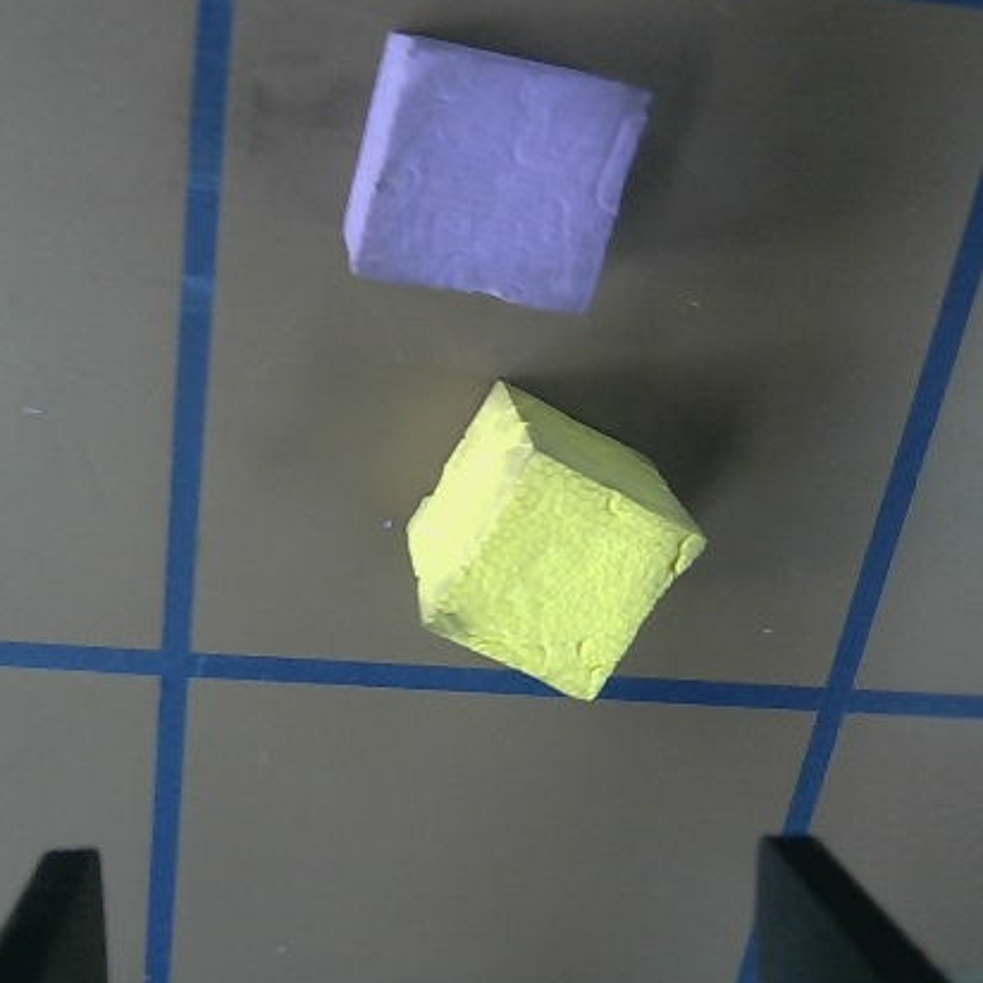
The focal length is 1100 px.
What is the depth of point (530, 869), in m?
0.44
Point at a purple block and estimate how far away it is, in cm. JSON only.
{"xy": [495, 170], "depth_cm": 27.5}
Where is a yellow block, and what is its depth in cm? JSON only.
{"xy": [554, 542], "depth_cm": 30.5}
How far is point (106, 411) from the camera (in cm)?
35.8
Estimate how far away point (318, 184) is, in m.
0.33
